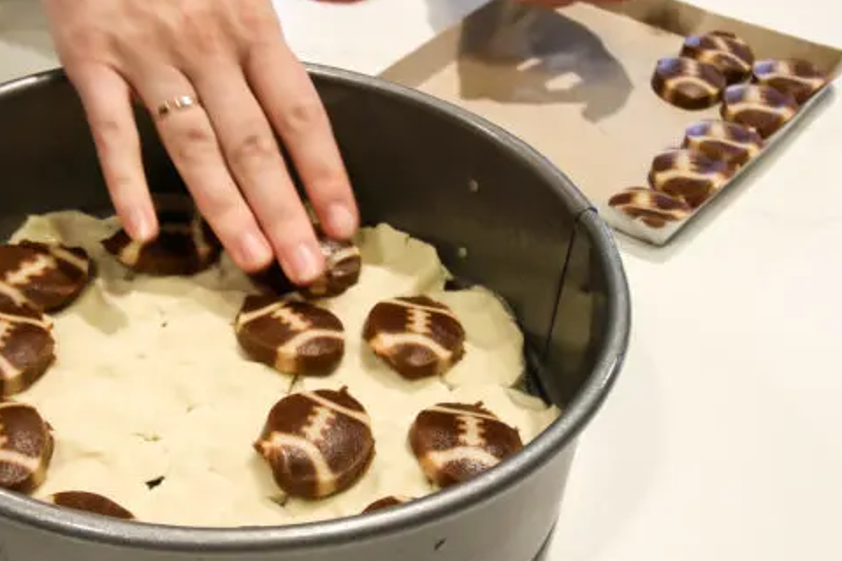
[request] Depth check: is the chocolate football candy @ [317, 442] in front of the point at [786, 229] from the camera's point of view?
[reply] Yes.
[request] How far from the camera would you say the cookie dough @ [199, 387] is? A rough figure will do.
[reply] Approximately 66 centimetres.
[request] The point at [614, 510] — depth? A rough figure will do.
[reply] Approximately 64 centimetres.
